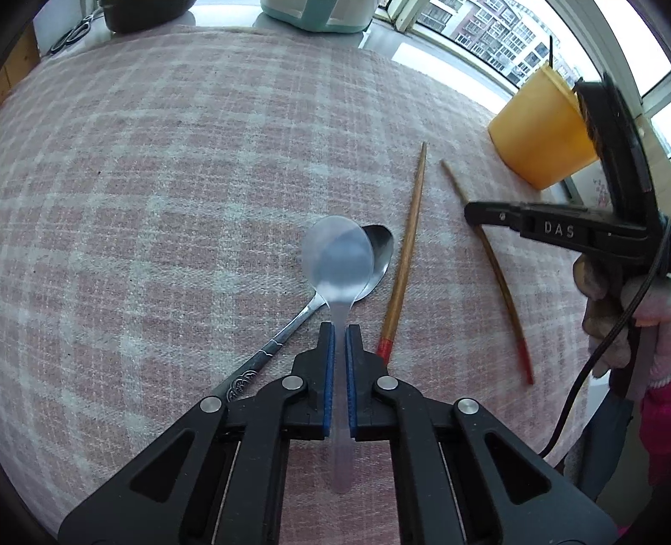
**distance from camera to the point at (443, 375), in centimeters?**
Around 14.8 cm.

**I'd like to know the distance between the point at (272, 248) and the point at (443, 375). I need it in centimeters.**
Looks like 12.9 cm.

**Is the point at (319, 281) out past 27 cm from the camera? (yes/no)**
No.

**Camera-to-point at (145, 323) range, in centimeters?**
Around 10.3 cm.

